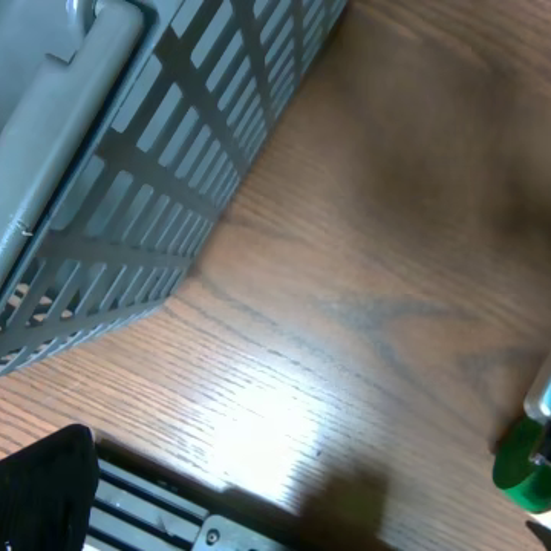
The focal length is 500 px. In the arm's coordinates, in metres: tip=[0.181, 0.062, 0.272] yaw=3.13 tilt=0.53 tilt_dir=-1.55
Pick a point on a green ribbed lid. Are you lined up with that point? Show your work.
Green ribbed lid: pixel (530, 482)
Where the gripper would land: (332, 348)
Error right in the picture ≈ 0.124 m
Error up in the picture ≈ -0.078 m
Picture right, in the arm's axes = (cos(yaw), sin(yaw)) = (cos(3.13), sin(3.13)) = (-1.000, 0.012)
Picture up, in the arm's axes = (-sin(yaw), cos(yaw)) = (-0.012, -1.000)
Move = error right × picture right + error up × picture up = 0.124 × (-1.000, 0.012) + (-0.078) × (-0.012, -1.000) = (-0.123, 0.079) m
Goal = tip + move = (0.181, 0.062) + (-0.123, 0.079) = (0.058, 0.141) m
Distance to move = √((-0.123)² + 0.079²) = 0.146 m
Lined up (within 0.02 m)? 0.146 ≥ 0.02, so no
